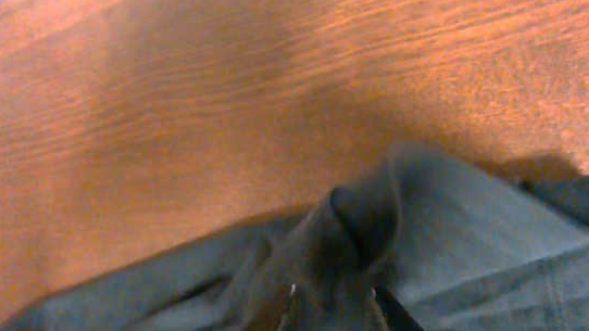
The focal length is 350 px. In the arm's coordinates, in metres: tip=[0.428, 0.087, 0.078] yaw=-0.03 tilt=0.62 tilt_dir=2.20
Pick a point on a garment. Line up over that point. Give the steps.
Garment: at (483, 246)
Going straight down, the gripper lands at: (398, 254)
Gap right in the image ≈ 0.037 m
Gap up in the image ≈ 0.006 m
Image right, in the arm's axes = (cos(yaw), sin(yaw)) = (cos(-0.03), sin(-0.03)) = (1.000, -0.030)
Image up, in the arm's axes = (-sin(yaw), cos(yaw)) = (0.030, 1.000)
Move = gap right × image right + gap up × image up = 0.037 × (1.000, -0.030) + 0.006 × (0.030, 1.000) = (0.037, 0.005) m
Target = tip + move = (0.428, 0.087) + (0.037, 0.005) = (0.465, 0.092) m
Distance to move = √(0.037² + 0.005²) = 0.037 m
Lined up before moving (within 0.02 m)? 0.037 ≥ 0.02, so no
